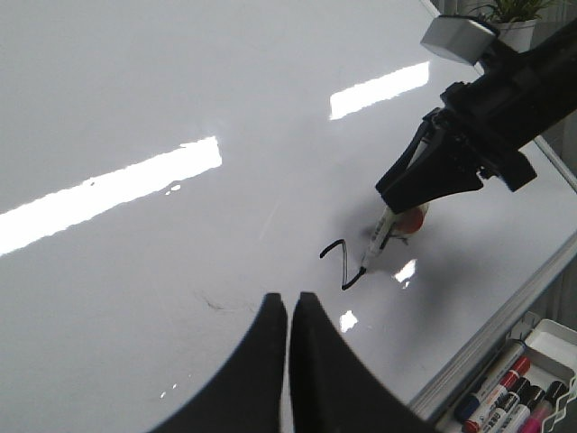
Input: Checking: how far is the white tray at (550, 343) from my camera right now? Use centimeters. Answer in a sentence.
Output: The camera is 67.1 centimetres from the white tray at (550, 343).
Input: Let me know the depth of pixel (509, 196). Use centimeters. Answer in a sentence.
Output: The camera is 53.1 centimetres from pixel (509, 196).
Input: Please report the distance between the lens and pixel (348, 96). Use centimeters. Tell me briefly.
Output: Maybe 48.0 centimetres.
